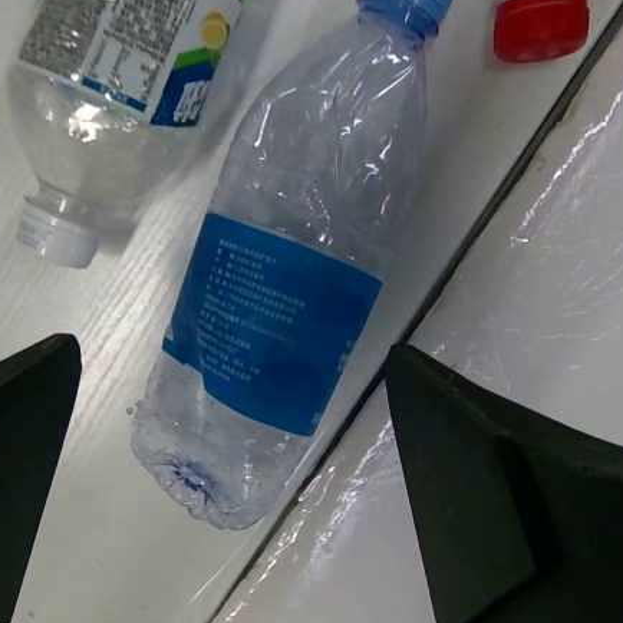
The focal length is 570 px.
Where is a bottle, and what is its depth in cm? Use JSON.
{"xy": [135, 20], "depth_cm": 17.6}
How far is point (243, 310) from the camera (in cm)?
20.0
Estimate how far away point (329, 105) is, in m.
0.199
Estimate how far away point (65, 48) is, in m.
0.177
